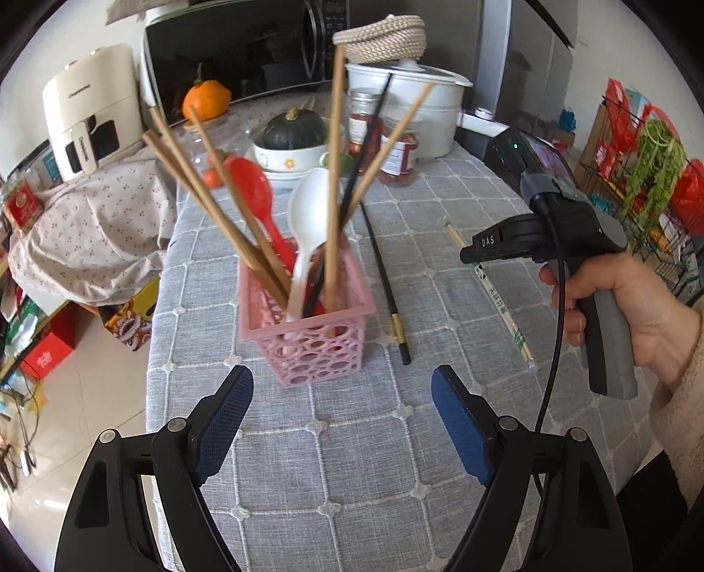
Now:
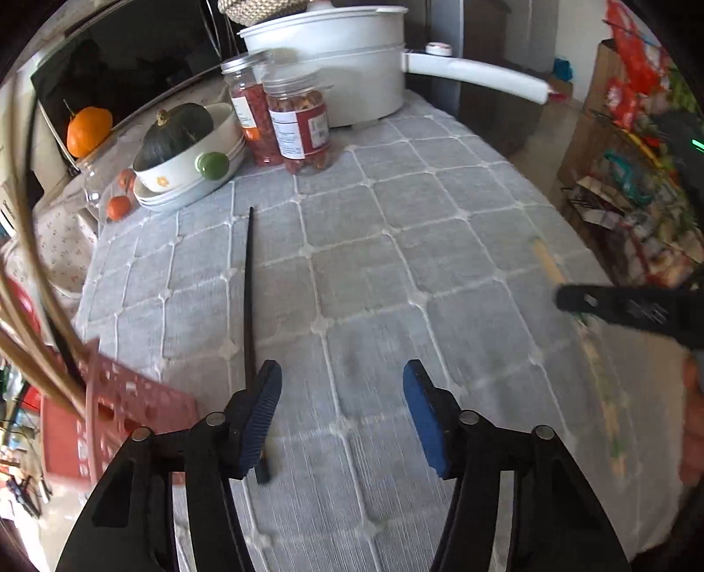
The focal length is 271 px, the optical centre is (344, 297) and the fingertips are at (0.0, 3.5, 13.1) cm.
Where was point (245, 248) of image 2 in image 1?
[365, 225]
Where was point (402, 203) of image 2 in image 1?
[460, 214]
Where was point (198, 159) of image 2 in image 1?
[323, 156]
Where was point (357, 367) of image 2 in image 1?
[454, 295]
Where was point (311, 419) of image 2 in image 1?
[432, 321]
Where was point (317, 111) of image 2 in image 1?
[415, 146]
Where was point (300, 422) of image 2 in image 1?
[426, 323]
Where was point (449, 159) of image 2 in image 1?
[485, 193]
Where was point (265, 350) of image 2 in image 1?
[395, 283]
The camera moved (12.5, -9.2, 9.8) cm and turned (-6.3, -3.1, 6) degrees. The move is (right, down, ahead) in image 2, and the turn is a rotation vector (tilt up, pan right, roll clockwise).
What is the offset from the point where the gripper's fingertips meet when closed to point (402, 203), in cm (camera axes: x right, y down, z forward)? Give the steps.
Match in image 1: (460, 214)
Lens distortion: too large to triangulate
Depth ≈ 24.2 cm
Right of the camera ≈ 5.5 cm
Down from the camera ≈ -8.9 cm
Offset = (right, down, depth) − fingertips = (5.5, -8.9, 24.2) − (0.0, 3.5, 13.1) = (5.5, -12.4, 11.1) cm
Would the fingertips close on that exact spot? no
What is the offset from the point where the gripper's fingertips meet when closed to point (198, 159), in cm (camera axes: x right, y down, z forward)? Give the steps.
Match in image 1: (323, 156)
Lens distortion: too large to triangulate
Depth ≈ 23.5 cm
Right of the camera ≈ -15.8 cm
Down from the camera ≈ -14.9 cm
Offset = (right, down, depth) − fingertips = (-15.8, -14.9, 23.5) − (0.0, 3.5, 13.1) = (-15.8, -18.4, 10.4) cm
Would the fingertips close on that exact spot? no
